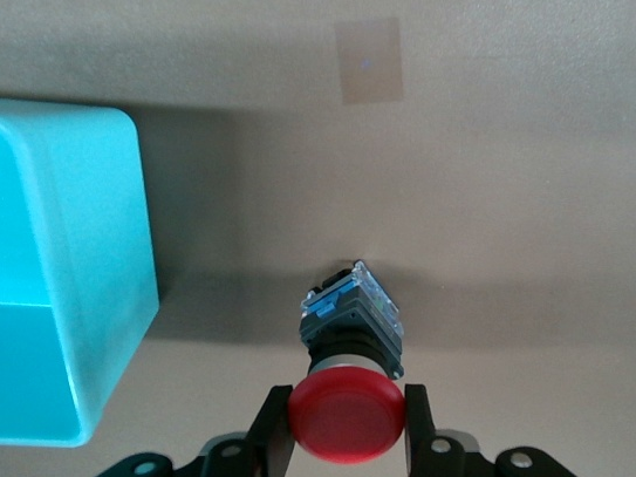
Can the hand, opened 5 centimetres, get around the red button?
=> yes
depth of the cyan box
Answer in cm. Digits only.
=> 13.7
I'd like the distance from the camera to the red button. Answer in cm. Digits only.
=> 13.8
